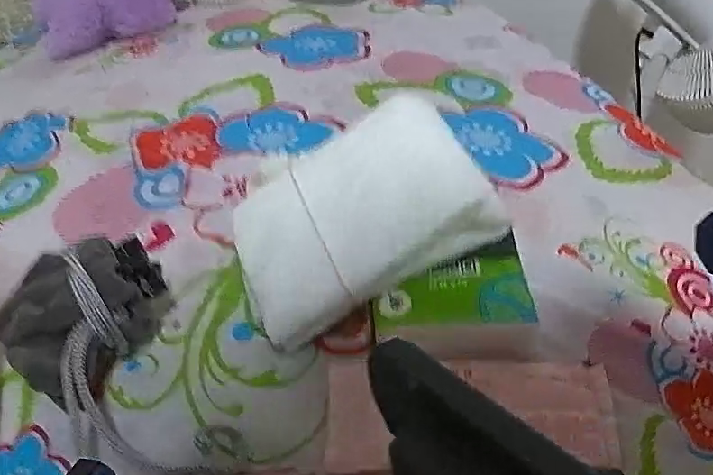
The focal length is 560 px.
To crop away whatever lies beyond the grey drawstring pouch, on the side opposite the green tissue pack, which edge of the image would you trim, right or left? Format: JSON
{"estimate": "left"}
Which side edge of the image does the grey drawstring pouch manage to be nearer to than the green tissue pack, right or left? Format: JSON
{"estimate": "left"}
